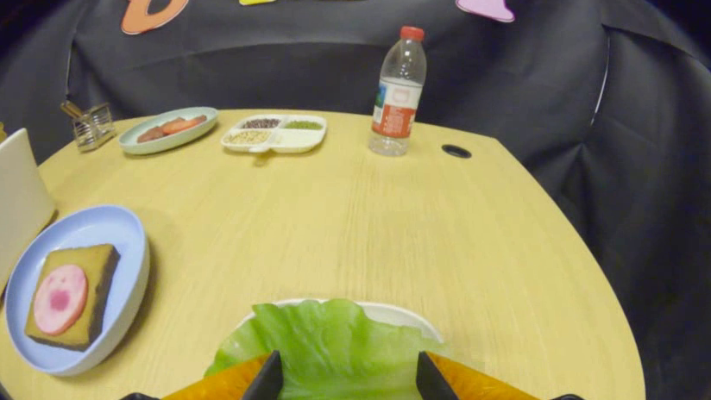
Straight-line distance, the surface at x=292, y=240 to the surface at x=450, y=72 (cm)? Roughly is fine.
67
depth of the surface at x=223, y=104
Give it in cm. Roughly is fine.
70
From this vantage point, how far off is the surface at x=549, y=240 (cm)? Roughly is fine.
29
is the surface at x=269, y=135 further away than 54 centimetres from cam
No.
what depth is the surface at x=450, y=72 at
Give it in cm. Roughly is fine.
64
